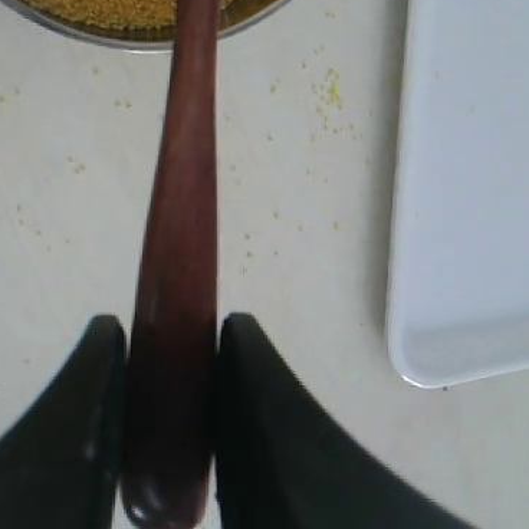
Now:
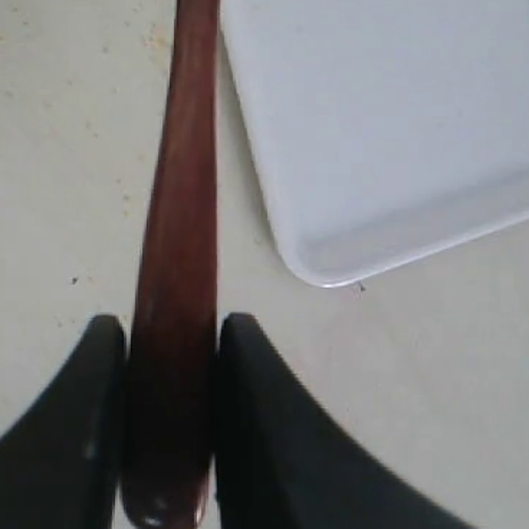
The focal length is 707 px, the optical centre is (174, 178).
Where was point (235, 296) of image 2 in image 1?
[328, 375]
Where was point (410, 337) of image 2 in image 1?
[478, 441]
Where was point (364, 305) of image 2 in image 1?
[446, 403]
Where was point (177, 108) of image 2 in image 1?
moved
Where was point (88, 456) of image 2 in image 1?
on the gripper
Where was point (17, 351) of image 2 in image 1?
hidden
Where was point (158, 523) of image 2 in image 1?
on the gripper
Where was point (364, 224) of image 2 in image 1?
[471, 323]
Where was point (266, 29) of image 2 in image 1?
[440, 100]
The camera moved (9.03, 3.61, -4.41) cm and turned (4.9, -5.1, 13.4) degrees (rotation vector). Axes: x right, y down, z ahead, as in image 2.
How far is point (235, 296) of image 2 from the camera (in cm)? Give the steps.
Same point in image 1: (328, 375)
Lens distortion: small
Without the rotation = (328, 375) rotated by (-4.9, 5.1, -13.4) degrees = (451, 396)
Parallax in x = 451 - 235 = 216 px
Pixels from centre = 451 - 174 = 277 px
Depth = (focal length * move right - pixels from centre * move ahead) / parallax = (707 * 9.03 - 277 * (-4.41)) / 216 = (6384.21 - (-1221.57)) / 216 = 7605.78 / 216 = 35.2 cm
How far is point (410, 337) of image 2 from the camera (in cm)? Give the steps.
Same point in image 1: (478, 441)
Lens distortion: small
Without the rotation = (478, 441) rotated by (-4.9, 5.1, -13.4) degrees = (633, 433)
Parallax in x = 633 - 410 = 223 px
Pixels from centre = 633 - 174 = 459 px
Depth = (focal length * move right - pixels from centre * move ahead) / parallax = (707 * 9.03 - 459 * (-4.41)) / 223 = (6384.21 - (-2024.19)) / 223 = 8408.4 / 223 = 37.7 cm
